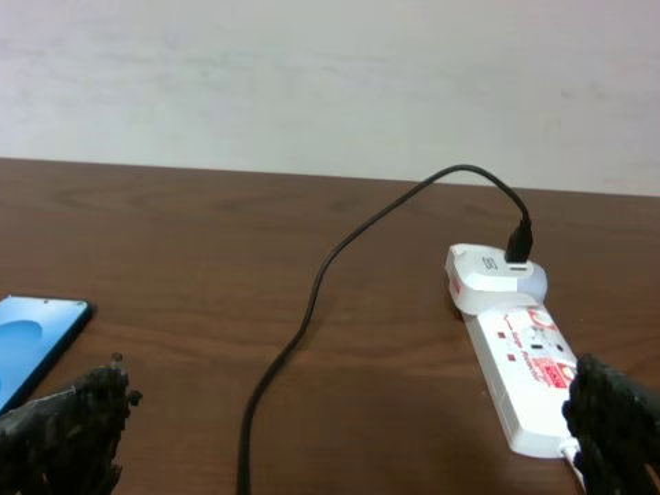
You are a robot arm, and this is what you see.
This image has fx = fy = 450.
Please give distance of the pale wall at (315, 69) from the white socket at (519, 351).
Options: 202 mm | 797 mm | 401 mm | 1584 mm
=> 401 mm
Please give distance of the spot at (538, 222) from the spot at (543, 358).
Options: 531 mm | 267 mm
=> 267 mm
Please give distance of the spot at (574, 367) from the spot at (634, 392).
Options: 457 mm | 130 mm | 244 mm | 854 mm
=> 244 mm
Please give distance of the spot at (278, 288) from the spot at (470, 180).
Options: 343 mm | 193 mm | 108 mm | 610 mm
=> 343 mm
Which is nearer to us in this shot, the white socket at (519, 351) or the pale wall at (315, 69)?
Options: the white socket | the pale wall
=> the white socket
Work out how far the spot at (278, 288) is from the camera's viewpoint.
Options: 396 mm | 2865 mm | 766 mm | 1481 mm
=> 396 mm
